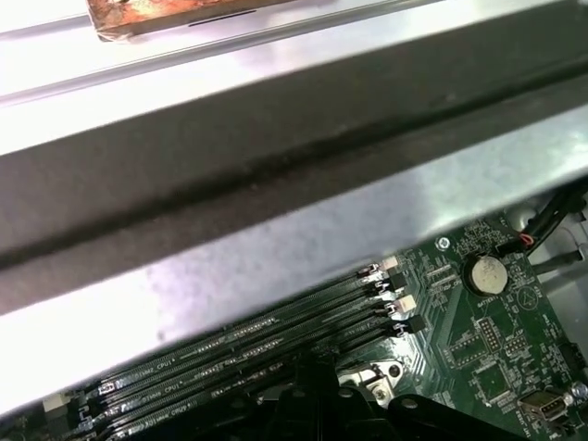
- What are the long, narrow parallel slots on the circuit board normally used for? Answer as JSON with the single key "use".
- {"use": "holding memory modules"}
- What's the depth to pixel x=306, y=44 in cm? Roughly is fine. Spell it out.
- Twenty-four centimetres.
- Is the case wall at pixel x=276, y=238 farther from the camera than pixel x=469, y=293, or is it the other way around?
- Pixel x=469, y=293.
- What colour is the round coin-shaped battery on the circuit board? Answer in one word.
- Silver
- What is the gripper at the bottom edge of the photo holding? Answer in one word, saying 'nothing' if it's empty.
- Nothing
- Give the depth of pixel x=143, y=317 relative to the camera. Report lengths in cm. Roughly is fine. Spell it out.
- Three centimetres.
- Q: distance between pixel x=55, y=17 and pixel x=143, y=317 in cm? Roughly is fine. Spell it out.
- Twenty-six centimetres.
